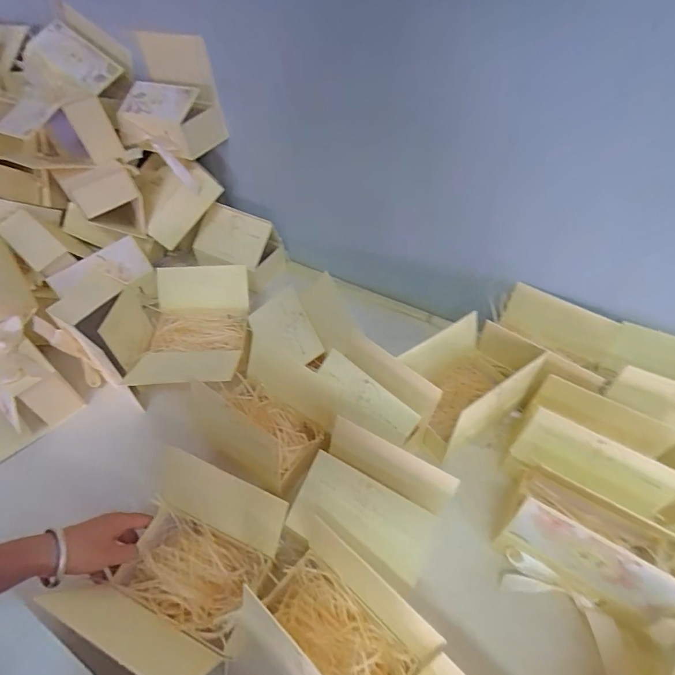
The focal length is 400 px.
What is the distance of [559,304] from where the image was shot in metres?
0.619

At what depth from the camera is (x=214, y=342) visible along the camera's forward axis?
691mm

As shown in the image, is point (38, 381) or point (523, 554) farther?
point (38, 381)

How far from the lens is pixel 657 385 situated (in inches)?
20.08

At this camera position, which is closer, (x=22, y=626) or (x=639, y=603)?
(x=639, y=603)

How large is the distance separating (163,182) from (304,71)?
1.340 feet

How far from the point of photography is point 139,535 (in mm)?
484

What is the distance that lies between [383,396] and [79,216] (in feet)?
2.268

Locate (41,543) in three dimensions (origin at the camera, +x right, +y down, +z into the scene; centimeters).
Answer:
(-29.3, 20.5, 39.8)

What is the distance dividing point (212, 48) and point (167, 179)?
0.250 metres

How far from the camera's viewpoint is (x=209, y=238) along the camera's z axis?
2.725 feet

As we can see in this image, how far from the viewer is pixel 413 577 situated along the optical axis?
0.444m

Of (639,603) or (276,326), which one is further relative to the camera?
(276,326)

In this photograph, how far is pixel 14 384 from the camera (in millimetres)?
566

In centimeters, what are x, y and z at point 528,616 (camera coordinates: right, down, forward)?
(22.7, 33.2, 47.7)

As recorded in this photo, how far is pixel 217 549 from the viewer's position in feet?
1.592

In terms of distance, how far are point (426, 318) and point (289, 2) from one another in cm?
54.4

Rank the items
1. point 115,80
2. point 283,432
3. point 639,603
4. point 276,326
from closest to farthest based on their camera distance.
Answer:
point 639,603 < point 283,432 < point 276,326 < point 115,80

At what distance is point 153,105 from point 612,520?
37.14 inches

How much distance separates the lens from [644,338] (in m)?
0.585

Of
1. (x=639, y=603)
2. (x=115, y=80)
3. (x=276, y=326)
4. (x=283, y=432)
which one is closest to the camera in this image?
(x=639, y=603)

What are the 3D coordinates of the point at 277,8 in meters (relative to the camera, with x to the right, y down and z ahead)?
(-0.053, -0.292, 0.355)

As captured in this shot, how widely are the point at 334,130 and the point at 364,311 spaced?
1.053 ft
